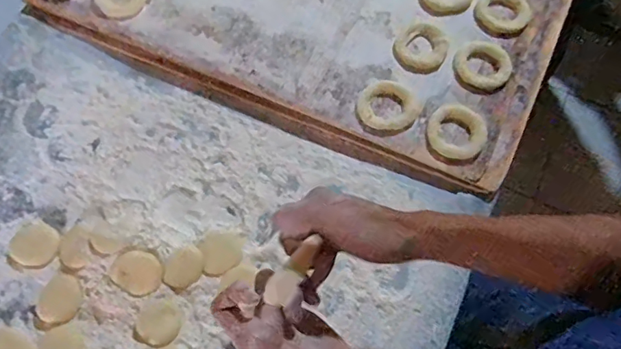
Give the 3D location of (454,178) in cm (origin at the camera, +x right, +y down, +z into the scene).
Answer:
(15.8, 0.5, 55.8)

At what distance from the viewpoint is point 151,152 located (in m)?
0.58

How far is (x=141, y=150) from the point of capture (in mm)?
582

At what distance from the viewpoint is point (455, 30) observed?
0.60m

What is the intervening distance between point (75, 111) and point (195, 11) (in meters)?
0.19

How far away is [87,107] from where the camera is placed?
23.71 inches

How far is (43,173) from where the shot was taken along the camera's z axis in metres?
0.57

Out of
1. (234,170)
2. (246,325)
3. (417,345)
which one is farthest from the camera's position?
(234,170)

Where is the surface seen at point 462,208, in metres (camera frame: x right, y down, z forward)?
(0.166, 0.037, 0.555)

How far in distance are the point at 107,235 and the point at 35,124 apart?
18.8cm

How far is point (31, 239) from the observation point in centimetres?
54.8

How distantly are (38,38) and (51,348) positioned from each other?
37.6 cm

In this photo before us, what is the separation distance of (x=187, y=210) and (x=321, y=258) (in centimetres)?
20.7

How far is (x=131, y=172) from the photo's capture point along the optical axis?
22.49 inches

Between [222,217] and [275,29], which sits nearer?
[222,217]

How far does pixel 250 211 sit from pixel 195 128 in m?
0.12

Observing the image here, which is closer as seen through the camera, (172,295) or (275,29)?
(172,295)

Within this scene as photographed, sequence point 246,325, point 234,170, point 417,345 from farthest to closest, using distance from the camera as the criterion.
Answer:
point 234,170 → point 417,345 → point 246,325

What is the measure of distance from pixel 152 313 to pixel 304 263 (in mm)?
198

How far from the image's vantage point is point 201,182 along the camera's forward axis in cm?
56.6

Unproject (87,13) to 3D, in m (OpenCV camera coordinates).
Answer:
(-0.272, -0.197, 0.620)

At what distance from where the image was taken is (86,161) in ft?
1.90

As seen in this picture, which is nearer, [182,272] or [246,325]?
[246,325]
